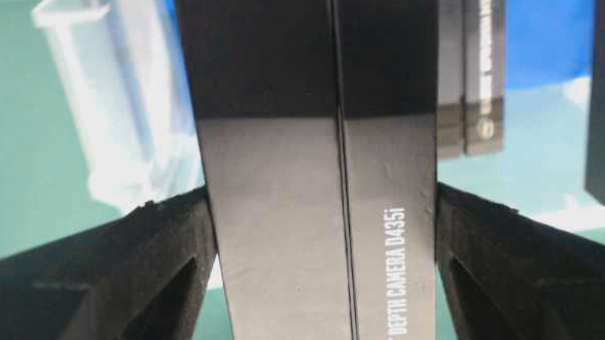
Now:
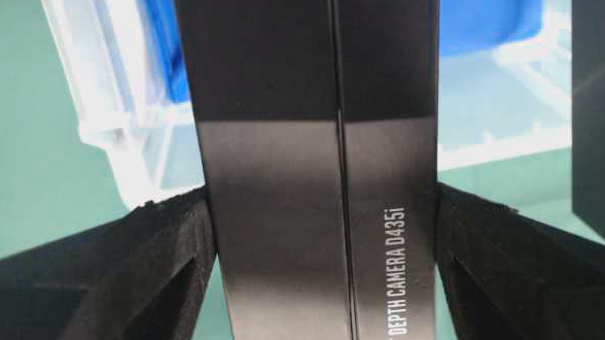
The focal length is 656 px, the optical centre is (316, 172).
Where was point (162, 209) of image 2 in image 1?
on the gripper
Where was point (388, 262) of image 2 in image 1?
moved
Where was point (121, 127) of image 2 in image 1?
[141, 181]
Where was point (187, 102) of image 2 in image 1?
hidden
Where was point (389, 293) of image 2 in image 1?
moved
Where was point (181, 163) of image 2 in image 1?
hidden
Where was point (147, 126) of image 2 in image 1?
[170, 170]
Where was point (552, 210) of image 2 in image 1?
out of view
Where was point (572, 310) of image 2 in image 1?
on the gripper
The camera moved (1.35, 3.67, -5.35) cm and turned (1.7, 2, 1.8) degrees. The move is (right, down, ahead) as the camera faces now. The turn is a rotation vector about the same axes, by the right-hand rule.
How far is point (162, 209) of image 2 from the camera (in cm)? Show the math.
In image 1: it moves with the camera, so can't triangulate
Depth by eye: about 14.0 cm
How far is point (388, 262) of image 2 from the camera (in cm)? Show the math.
In image 1: it moved, so can't triangulate
Depth by eye: about 16.3 cm
